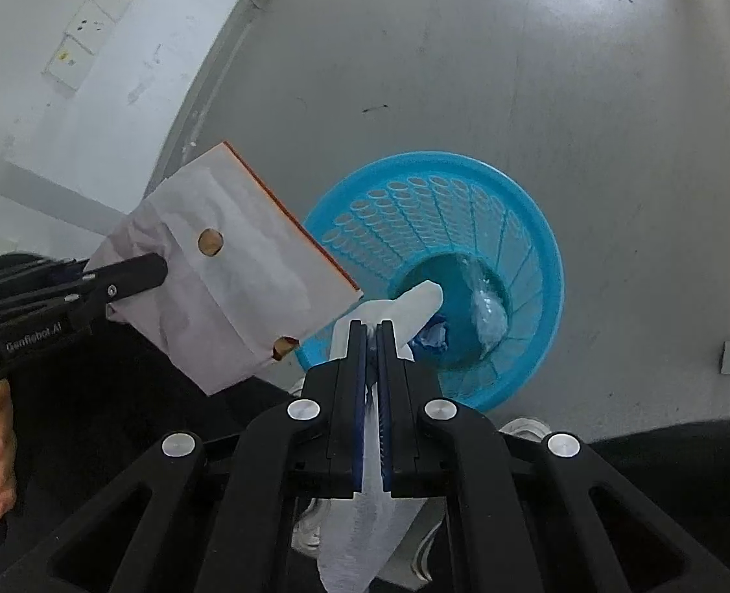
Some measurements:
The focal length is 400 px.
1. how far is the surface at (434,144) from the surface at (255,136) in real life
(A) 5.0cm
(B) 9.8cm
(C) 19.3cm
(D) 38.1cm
(D) 38.1cm
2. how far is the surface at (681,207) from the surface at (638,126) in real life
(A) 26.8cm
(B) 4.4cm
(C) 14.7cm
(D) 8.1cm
(C) 14.7cm
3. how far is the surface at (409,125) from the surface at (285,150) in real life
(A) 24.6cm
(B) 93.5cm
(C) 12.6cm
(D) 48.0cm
(A) 24.6cm
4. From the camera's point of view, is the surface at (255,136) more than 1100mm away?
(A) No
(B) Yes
(A) No
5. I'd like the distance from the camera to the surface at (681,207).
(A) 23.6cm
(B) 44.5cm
(B) 44.5cm
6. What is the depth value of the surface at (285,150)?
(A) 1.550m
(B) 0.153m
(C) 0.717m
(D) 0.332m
(C) 0.717m
